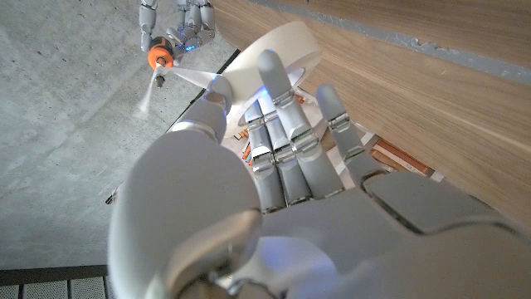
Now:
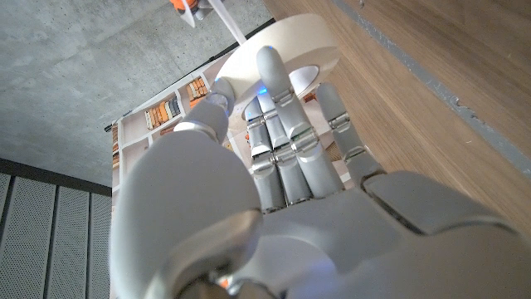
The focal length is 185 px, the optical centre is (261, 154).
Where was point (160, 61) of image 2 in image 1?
[145, 120]
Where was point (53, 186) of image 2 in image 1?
[64, 282]
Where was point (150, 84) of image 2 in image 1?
[141, 145]
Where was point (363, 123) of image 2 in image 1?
[346, 102]
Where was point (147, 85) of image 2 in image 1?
[138, 147]
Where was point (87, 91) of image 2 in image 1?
[82, 172]
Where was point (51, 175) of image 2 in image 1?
[61, 271]
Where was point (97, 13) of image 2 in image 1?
[79, 96]
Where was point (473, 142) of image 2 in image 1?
[447, 70]
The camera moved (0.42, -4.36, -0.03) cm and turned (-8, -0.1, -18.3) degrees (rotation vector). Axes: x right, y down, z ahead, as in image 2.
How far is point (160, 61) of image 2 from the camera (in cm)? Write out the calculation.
Same point in image 1: (145, 120)
Lens distortion: small, but non-square pixels can throw off triangulation
Depth: about 91.0 cm
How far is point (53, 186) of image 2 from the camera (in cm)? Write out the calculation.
Same point in image 1: (64, 282)
Lens distortion: small, but non-square pixels can throw off triangulation
Depth: about 113.5 cm
